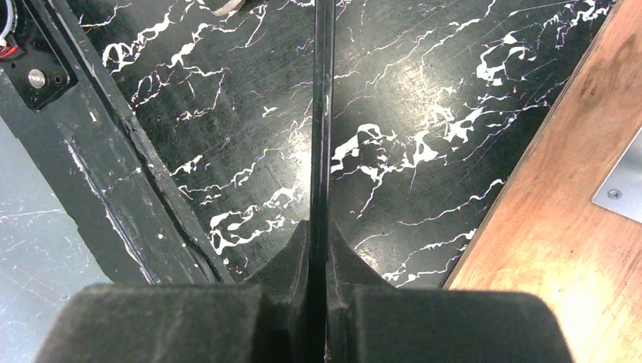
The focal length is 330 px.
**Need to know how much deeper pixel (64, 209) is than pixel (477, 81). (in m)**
My estimate is 0.110 meters.

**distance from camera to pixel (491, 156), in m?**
It's roughly 0.287 meters from the lens.

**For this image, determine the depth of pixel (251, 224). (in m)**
0.345 meters or so.

